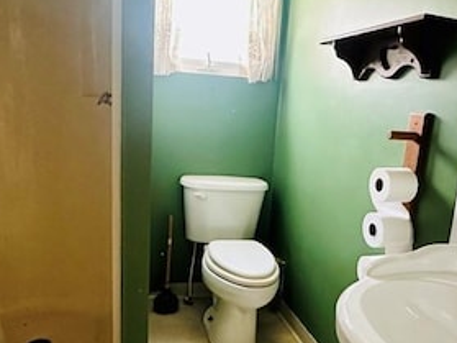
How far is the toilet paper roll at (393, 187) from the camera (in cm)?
131.0
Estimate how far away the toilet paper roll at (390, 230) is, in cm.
132.8
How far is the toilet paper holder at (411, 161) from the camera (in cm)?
134.1
